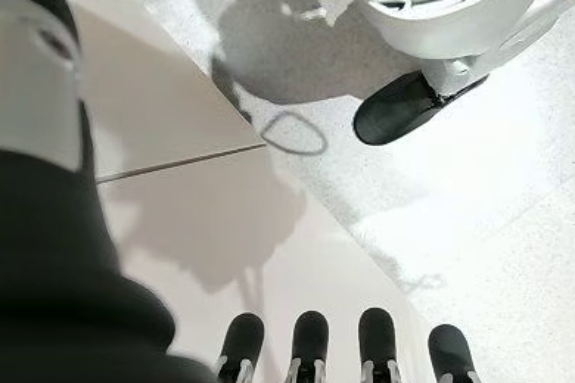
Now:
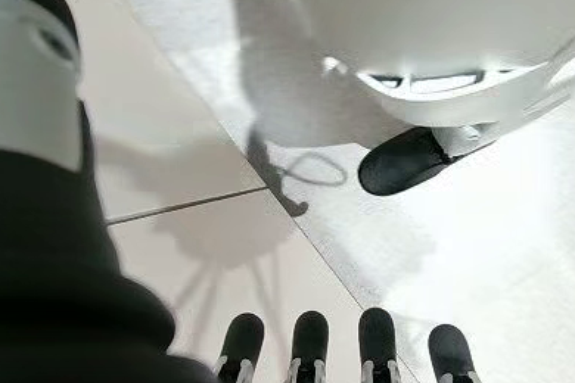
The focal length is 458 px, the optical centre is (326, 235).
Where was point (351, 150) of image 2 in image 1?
[345, 103]
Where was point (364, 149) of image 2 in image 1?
[358, 100]
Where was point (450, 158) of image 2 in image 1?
[441, 100]
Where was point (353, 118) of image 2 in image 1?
[343, 70]
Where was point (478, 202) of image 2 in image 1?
[471, 143]
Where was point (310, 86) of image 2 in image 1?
[299, 40]
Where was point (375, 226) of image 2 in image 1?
[373, 175]
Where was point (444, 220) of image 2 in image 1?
[439, 163]
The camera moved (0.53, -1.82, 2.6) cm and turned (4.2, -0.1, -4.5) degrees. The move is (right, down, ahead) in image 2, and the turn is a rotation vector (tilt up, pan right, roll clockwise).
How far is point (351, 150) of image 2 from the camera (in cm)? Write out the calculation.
In image 1: (345, 103)
Lens distortion: small
With the camera's turn undone = (345, 103) rotated by (-4.2, 0.1, 4.5) degrees = (354, 141)
Parallax in y = 141 - 150 = -9 px, too small to triangulate
Estimated depth ≈ 56.8 cm
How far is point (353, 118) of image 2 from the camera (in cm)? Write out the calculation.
In image 1: (343, 70)
Lens distortion: small
With the camera's turn undone = (343, 70) rotated by (-4.2, 0.1, 4.5) degrees = (355, 109)
Parallax in y = 109 - 118 = -9 px, too small to triangulate
Estimated depth ≈ 56.2 cm
